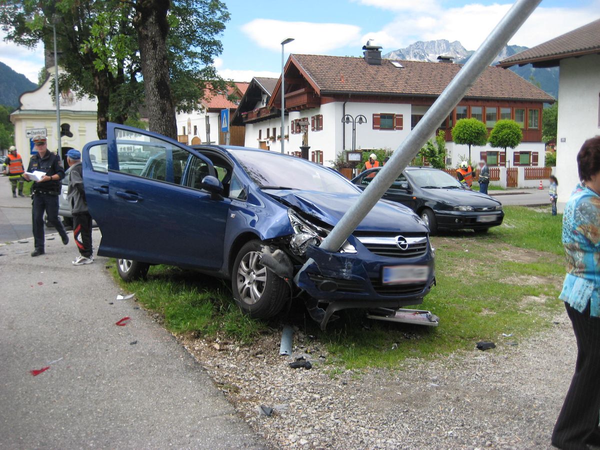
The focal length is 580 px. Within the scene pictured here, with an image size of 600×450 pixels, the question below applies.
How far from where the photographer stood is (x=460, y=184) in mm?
13570

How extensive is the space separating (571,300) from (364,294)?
1.89 meters

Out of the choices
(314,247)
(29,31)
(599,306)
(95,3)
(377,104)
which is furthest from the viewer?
(377,104)

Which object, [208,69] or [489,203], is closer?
[489,203]

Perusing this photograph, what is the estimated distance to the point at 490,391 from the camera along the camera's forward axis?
425 cm

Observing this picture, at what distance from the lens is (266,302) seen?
510 centimetres

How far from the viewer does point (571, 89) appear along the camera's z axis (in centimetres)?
2020

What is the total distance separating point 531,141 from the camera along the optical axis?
1930 inches

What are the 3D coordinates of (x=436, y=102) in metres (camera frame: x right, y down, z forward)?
(0.90, -0.81, 3.80)

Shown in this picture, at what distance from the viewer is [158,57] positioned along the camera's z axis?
406 inches

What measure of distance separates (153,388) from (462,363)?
252 centimetres

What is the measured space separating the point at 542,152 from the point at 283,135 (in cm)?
2976

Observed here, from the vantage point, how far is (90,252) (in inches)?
358

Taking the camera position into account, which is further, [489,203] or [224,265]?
[489,203]

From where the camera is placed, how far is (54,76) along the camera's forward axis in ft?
133

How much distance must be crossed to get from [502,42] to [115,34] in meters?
11.5

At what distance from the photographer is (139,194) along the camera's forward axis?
20.5 feet

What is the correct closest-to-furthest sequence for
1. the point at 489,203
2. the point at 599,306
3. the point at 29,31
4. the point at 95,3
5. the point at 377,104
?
the point at 599,306
the point at 489,203
the point at 95,3
the point at 29,31
the point at 377,104

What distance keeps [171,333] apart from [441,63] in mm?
48315

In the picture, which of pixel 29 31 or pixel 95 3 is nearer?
pixel 95 3

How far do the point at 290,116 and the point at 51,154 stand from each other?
4057 centimetres

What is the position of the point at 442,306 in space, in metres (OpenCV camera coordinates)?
(1.60, 0.92, 6.50)

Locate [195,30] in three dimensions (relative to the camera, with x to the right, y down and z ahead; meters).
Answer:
(-6.05, -11.30, 33.44)
